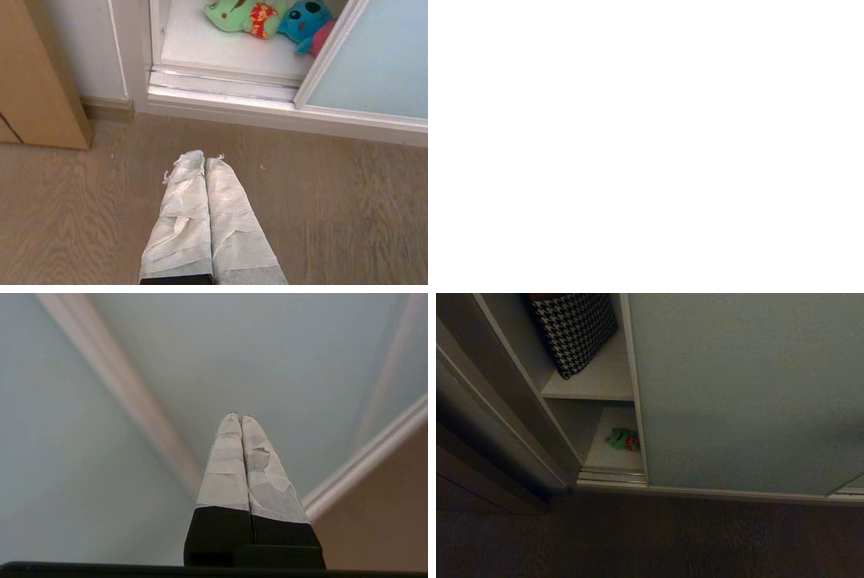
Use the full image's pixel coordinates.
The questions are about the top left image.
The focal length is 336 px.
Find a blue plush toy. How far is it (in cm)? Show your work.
Location: (303, 20)
Edges: (287, 11), (317, 31)
Apparent span = sqrt((317 - 287)^2 + (31 - 11)^2) = 36 px
Physical span: about 9.2 cm
Distance from the camera = focal length * physical span / apparent span = 336 * 9.2 / 36 = 85.9 cm
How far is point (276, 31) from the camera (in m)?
0.86
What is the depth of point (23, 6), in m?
0.43
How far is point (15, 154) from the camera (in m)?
0.83
